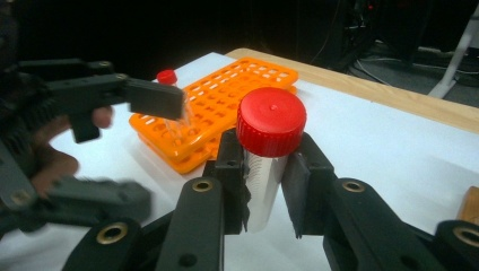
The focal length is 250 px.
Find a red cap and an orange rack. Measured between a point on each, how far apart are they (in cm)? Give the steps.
Red cap: at (271, 110), depth ≈ 7.7 cm
Orange rack: at (183, 140), depth ≈ 29.3 cm
Offset in the image plane ≈ 7.8 cm
Depth offset = 29.3 - 7.7 = 21.6 cm
Total distance = √(offset in the image plane² + depth offset²) = √(7.8² + 21.6²) = 23.0 cm
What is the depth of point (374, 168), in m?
0.28
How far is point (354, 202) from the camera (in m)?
0.06
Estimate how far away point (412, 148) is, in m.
0.30
